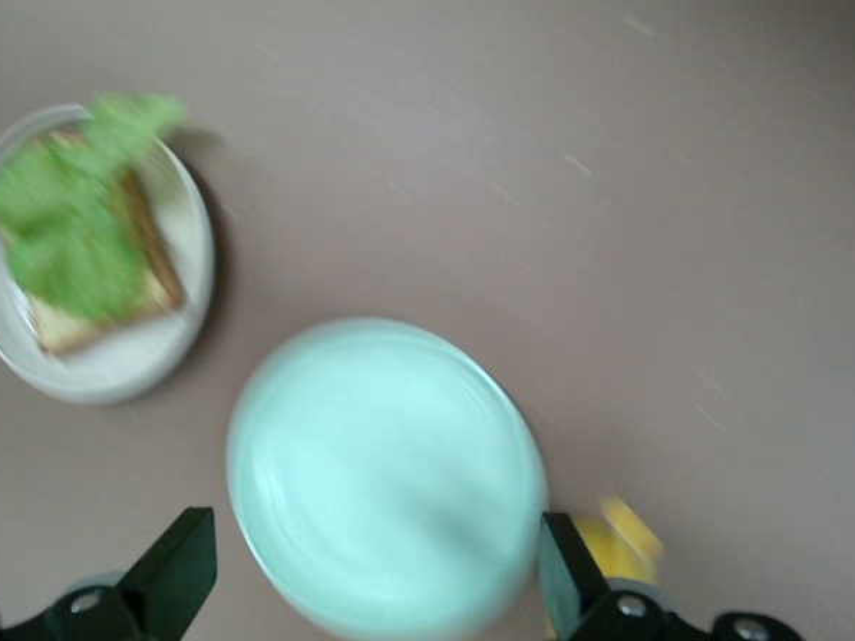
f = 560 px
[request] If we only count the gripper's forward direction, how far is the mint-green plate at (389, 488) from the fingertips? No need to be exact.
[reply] 0.20 meters
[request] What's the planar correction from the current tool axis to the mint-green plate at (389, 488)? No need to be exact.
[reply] Left by 0.01 meters / down by 0.07 meters
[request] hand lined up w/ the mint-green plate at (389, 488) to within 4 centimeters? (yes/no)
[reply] No
